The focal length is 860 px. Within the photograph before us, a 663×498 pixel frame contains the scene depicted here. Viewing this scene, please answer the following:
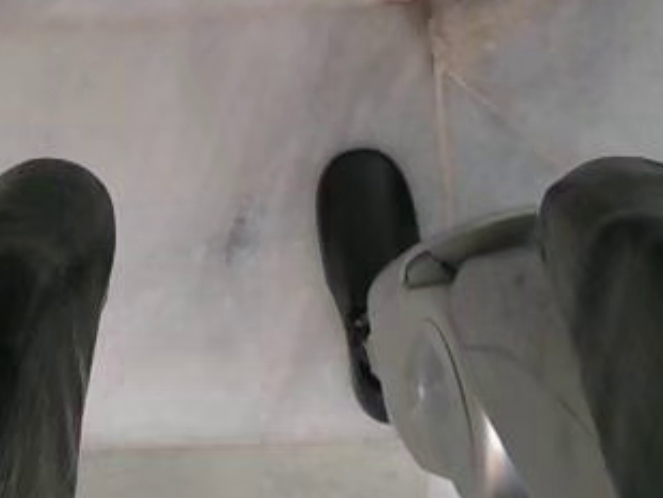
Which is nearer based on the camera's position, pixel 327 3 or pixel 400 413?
pixel 400 413

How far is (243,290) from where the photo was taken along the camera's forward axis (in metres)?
0.618

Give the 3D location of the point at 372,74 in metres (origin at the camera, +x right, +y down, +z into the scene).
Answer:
(0.028, -0.121, 0.593)

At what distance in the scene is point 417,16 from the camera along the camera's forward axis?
587 millimetres

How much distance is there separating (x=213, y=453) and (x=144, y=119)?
0.815 feet

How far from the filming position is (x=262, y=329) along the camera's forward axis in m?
0.622

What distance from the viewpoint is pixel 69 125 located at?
59.9 centimetres

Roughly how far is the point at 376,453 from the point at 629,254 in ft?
1.889

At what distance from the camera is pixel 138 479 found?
646mm

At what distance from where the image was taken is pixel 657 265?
80 mm

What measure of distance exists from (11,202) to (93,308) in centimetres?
1.4

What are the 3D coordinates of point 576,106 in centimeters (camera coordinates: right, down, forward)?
(16.7, -9.8, 59.7)

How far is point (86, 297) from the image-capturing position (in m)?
0.086

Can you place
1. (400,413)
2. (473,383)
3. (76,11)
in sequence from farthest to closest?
1. (76,11)
2. (400,413)
3. (473,383)

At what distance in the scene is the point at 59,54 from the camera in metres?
0.586

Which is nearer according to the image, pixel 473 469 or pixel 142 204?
pixel 473 469

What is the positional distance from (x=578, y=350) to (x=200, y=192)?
0.527 meters

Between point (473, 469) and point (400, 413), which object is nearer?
point (473, 469)

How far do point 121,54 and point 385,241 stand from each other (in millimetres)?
225

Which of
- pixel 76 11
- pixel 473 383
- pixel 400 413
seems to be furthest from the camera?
pixel 76 11

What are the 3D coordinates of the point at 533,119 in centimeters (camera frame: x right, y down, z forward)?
(13.8, -8.9, 59.8)

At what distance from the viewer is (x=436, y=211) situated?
24.16 inches

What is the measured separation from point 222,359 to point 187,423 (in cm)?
5.7
